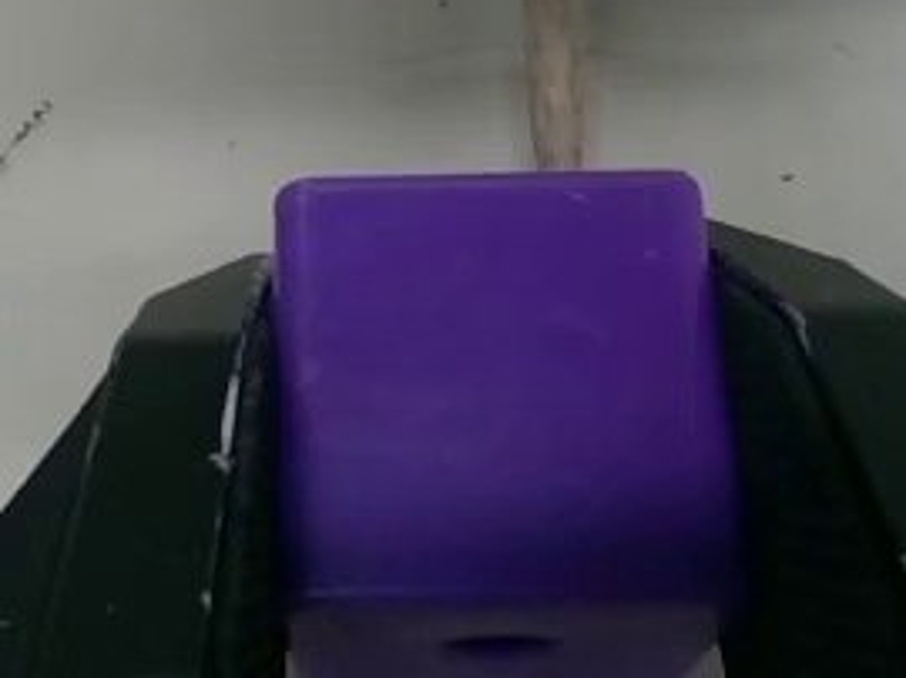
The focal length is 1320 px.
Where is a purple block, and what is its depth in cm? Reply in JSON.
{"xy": [508, 414], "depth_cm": 7.8}
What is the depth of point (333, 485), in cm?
7.7
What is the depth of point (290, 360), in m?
0.081
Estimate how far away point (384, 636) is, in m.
0.079
